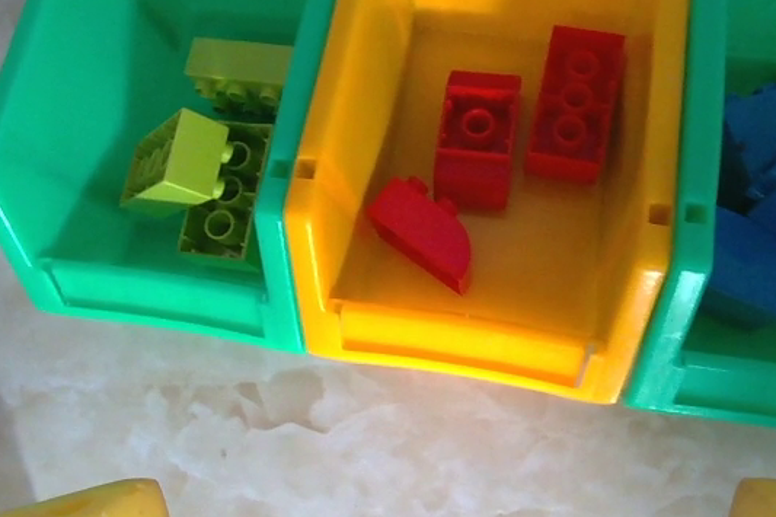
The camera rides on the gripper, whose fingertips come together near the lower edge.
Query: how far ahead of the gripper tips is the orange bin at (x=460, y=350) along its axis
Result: Something like 0.114 m.
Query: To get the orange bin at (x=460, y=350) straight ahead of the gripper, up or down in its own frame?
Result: It's down in the gripper's frame.
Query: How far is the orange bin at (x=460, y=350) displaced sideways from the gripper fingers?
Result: Just about 0.005 m right.
